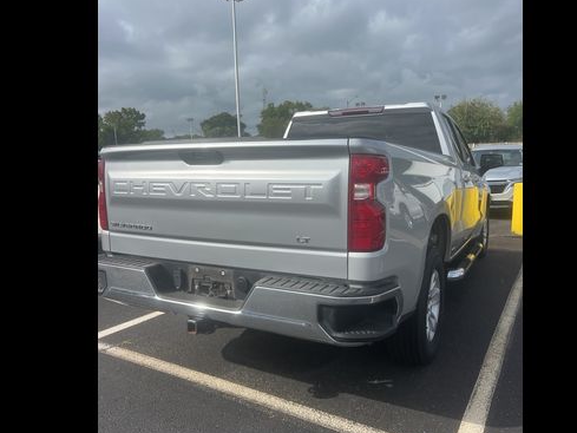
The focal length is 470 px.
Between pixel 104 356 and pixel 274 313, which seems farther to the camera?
pixel 104 356

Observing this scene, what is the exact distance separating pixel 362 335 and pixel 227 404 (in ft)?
3.48

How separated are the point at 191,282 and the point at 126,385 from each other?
893 millimetres

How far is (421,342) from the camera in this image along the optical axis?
3188mm

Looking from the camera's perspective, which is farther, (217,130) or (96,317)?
(217,130)

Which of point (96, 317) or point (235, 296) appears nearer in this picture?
point (96, 317)

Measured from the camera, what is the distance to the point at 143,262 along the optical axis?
3.26 metres

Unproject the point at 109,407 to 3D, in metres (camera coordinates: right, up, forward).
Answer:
(-1.12, -1.20, 3.00)

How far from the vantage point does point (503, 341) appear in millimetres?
3794

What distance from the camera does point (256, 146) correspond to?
2722mm

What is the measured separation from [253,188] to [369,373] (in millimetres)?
1593

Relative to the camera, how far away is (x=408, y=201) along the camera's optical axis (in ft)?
9.31

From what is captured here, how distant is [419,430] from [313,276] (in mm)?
1053

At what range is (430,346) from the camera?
3.38 metres

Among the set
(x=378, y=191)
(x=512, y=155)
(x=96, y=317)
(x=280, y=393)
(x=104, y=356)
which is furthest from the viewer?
(x=512, y=155)

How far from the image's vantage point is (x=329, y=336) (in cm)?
245

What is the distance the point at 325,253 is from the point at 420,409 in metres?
1.17

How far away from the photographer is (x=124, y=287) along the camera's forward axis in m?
3.20

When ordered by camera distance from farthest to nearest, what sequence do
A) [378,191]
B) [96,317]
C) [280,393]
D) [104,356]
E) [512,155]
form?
[512,155], [104,356], [280,393], [378,191], [96,317]

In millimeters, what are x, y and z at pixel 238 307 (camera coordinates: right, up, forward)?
(-287, -528, 2754)

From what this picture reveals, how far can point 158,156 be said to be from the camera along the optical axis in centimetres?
319

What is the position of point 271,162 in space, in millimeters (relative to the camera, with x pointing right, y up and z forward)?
(-93, 309, 2698)

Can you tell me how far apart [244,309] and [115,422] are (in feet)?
3.42
